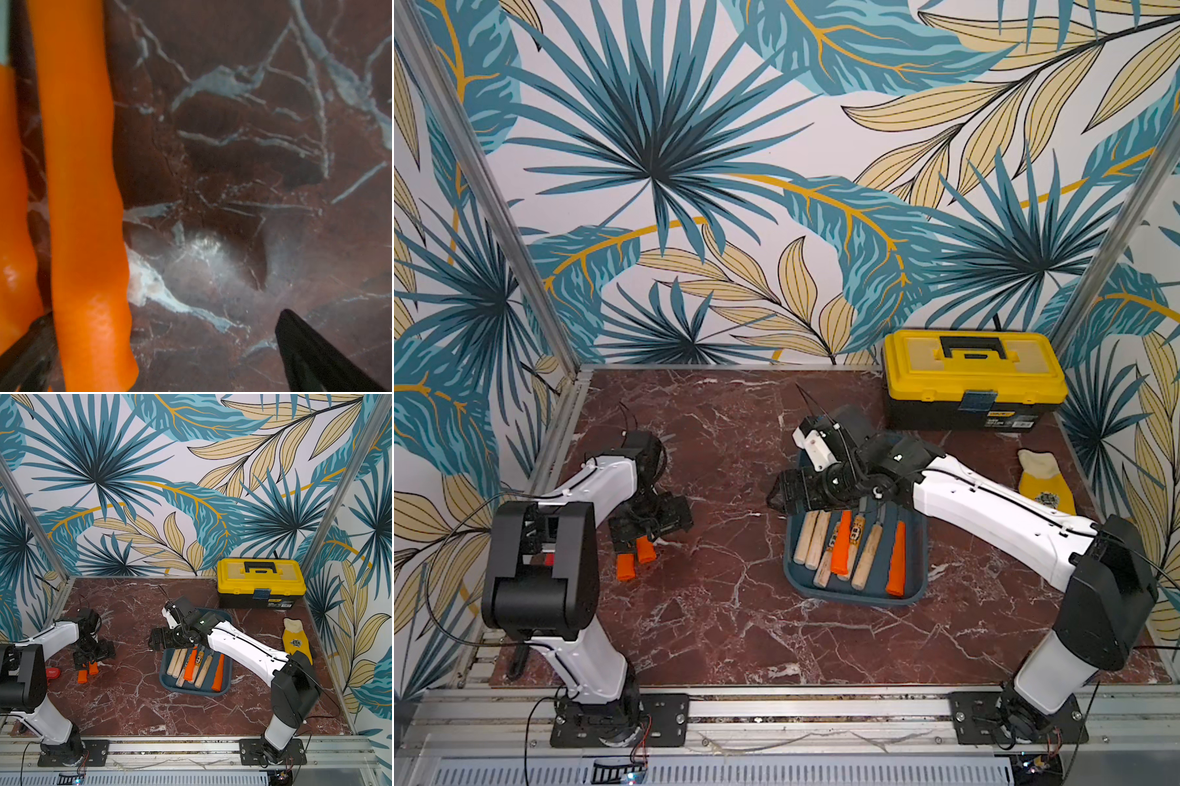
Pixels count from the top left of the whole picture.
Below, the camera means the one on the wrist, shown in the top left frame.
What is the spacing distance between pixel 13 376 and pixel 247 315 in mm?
97

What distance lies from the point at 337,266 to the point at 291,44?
9.0 cm

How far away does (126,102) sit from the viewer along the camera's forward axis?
64mm

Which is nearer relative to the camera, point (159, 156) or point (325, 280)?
point (159, 156)

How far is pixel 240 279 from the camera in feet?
0.34

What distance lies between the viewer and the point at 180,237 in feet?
0.29

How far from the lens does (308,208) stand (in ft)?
0.30

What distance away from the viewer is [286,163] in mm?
82

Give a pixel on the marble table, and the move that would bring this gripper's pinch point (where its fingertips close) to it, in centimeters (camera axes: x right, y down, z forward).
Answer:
[298,170], offset (4.8, -5.9, -1.1)

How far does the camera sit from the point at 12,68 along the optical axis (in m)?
0.06

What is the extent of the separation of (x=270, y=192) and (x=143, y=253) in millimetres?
54

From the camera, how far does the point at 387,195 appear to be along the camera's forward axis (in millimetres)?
95

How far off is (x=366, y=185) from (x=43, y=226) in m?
0.12

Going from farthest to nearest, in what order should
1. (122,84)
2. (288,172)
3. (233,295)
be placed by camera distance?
(233,295), (288,172), (122,84)

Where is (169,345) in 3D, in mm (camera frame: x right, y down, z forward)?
(-15, 74, 116)

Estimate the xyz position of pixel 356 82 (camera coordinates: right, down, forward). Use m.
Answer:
(0.049, -0.033, 0.074)

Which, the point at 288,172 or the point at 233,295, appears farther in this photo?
the point at 233,295

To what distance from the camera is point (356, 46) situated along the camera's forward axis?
7.0cm
